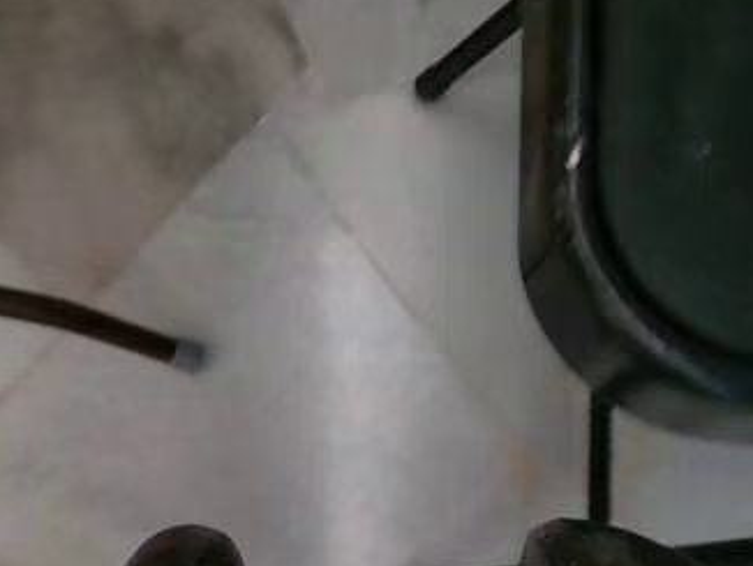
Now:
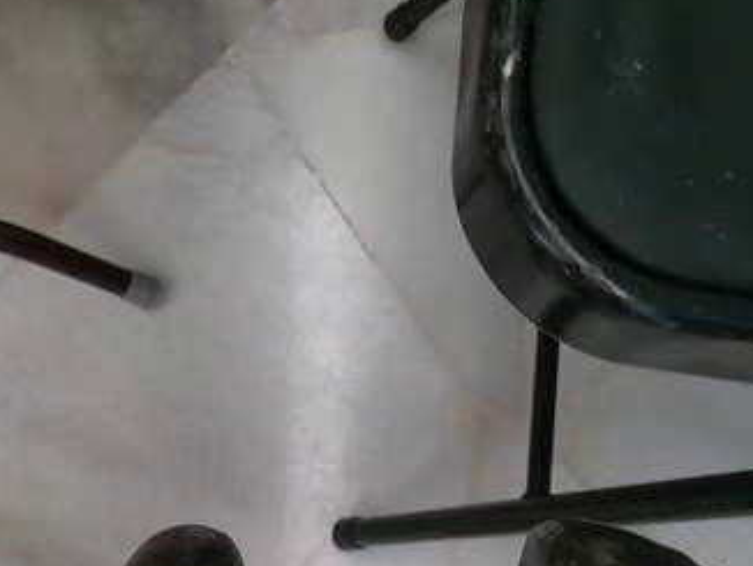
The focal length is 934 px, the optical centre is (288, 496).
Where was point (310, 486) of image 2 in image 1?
[360, 545]
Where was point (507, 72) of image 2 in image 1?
[573, 161]
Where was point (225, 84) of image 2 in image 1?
[261, 151]
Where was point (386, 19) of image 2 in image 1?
[417, 81]
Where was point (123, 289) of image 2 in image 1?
[168, 356]
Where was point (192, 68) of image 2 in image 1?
[228, 136]
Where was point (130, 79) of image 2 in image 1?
[168, 150]
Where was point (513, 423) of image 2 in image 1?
[562, 475]
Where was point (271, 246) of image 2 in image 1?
[312, 307]
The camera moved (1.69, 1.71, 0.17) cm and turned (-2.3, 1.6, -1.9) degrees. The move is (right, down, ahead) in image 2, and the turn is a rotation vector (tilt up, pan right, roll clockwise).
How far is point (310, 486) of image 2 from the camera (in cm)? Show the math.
In image 1: (360, 545)
Lens distortion: small
Corrected for the turn = (360, 545) rotated by (2.3, -1.6, 1.9) degrees = (333, 509)
Disparity in x = 333 - 310 = 23 px
Pixels from centre = 333 - 288 = 45 px
Depth = (focal length · move right - pixels from centre · move ahead) / disparity = (934 · 1.69 - 45 · 0.17) / 23 = (1578.46 - 7.65) / 23 = 1570.81 / 23 = 68.3 cm
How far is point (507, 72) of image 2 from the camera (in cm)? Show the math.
In image 1: (573, 161)
Lens distortion: small
Corrected for the turn = (573, 161) rotated by (2.3, -1.6, 1.9) degrees = (560, 130)
Disparity in y = 130 - 72 = 58 px
Pixels from centre = 130 - 496 = -366 px
Depth = (focal length · move down - pixels from centre · move ahead) / disparity = (934 · 1.71 - (-366) · 0.17) / 58 = (1597.14 - (-62.22)) / 58 = 1659.36 / 58 = 28.6 cm
